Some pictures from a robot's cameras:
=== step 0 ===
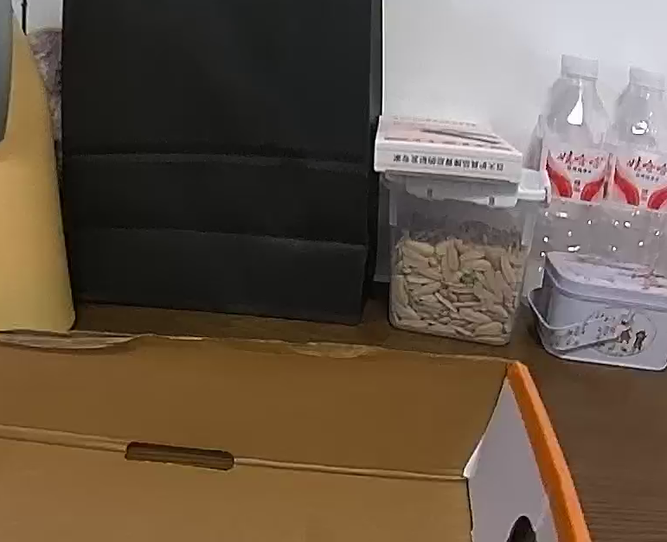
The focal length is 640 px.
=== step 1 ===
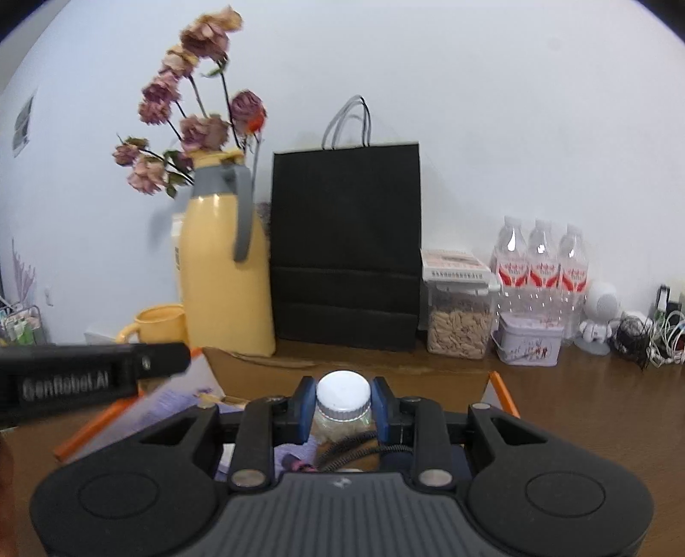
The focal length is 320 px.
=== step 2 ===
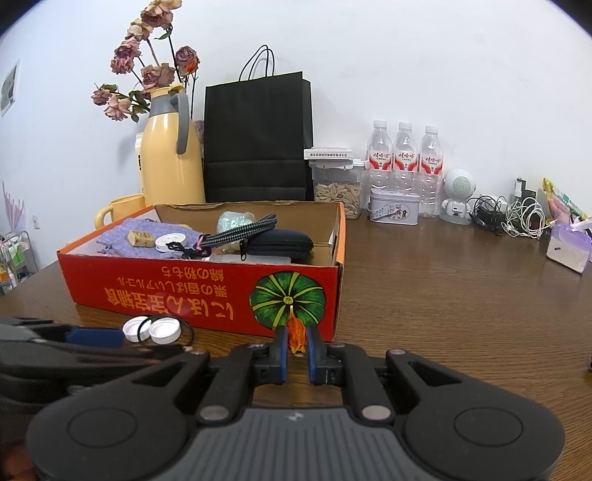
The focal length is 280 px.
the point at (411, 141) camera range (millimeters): 575
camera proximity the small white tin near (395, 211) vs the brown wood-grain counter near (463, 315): brown wood-grain counter
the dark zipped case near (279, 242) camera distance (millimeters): 269
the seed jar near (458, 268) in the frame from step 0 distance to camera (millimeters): 464
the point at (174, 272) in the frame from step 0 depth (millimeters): 513
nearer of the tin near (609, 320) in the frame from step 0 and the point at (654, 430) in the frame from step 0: point at (654, 430) in the frame from step 0
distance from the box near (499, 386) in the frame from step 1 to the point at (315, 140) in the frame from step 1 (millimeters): 539
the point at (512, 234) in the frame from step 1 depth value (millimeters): 495
